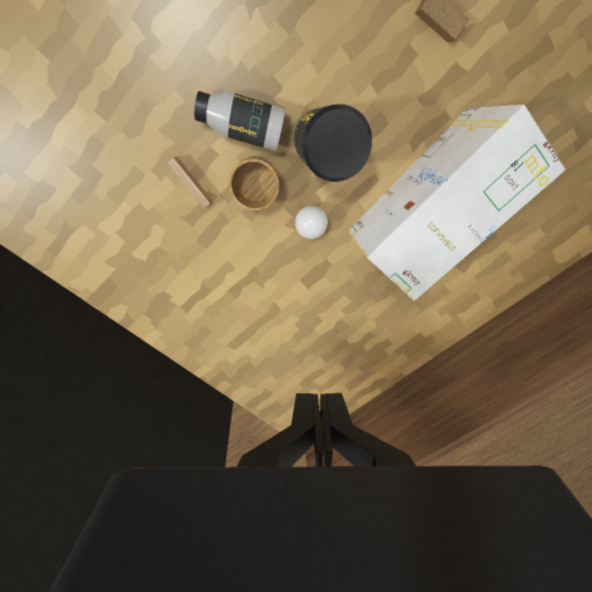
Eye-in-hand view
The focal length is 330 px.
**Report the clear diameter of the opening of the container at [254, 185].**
5.3 centimeters.

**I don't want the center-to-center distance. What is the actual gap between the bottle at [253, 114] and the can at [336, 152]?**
1.8 centimeters.

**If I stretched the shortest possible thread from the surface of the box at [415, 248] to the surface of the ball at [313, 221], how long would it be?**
3.7 centimeters.

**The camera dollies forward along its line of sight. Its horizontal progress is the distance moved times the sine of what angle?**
28 degrees.

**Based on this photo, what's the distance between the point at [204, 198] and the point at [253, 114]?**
11.7 centimeters.

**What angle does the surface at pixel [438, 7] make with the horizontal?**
0 degrees.

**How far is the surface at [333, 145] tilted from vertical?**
90 degrees.

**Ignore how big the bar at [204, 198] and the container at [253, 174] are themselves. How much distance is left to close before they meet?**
3.5 centimeters.

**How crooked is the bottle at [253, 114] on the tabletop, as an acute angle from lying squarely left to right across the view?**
15 degrees.

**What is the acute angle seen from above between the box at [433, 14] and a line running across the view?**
30 degrees.

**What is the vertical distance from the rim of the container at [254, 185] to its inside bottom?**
3.5 centimeters.

